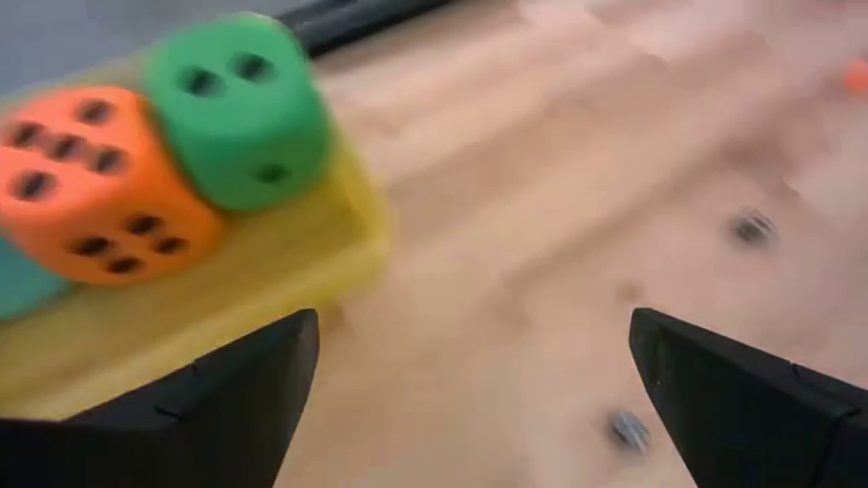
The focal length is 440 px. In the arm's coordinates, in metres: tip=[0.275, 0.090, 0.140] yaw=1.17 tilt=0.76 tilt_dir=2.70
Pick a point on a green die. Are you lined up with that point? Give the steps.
Green die: pixel (239, 109)
Going straight down, the gripper lands at: (449, 389)
Gap right in the picture ~ -0.107 m
Gap up in the picture ~ 0.124 m
Picture right, in the arm's axes = (cos(yaw), sin(yaw)) = (cos(1.17), sin(1.17)) = (0.390, 0.921)
Picture up, in the arm's axes = (-sin(yaw), cos(yaw)) = (-0.921, 0.390)
Move = gap right * picture right + gap up * picture up = -0.107 * (0.390, 0.921) + 0.124 * (-0.921, 0.390) = (-0.156, -0.050) m
Goal = tip + move = (0.275, 0.090) + (-0.156, -0.050) = (0.119, 0.040) m
Length of the move = sqrt((-0.156)**2 + (-0.050)**2) = 0.164 m
Lined up (within 0.02 m)? 0.164 >= 0.02, so no
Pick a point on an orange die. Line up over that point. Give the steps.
Orange die: pixel (103, 216)
Going straight down, the gripper lands at: (449, 389)
Gap right in the picture ~ -0.170 m
Gap up in the picture ~ 0.073 m
Picture right, in the arm's axes = (cos(yaw), sin(yaw)) = (cos(1.17), sin(1.17)) = (0.390, 0.921)
Picture up, in the arm's axes = (-sin(yaw), cos(yaw)) = (-0.921, 0.390)
Move = gap right * picture right + gap up * picture up = -0.170 * (0.390, 0.921) + 0.073 * (-0.921, 0.390) = (-0.134, -0.128) m
Goal = tip + move = (0.275, 0.090) + (-0.134, -0.128) = (0.141, -0.038) m
Length of the move = sqrt((-0.134)**2 + (-0.128)**2) = 0.185 m
Lined up before the move (within 0.02 m)? 0.185 >= 0.02, so no
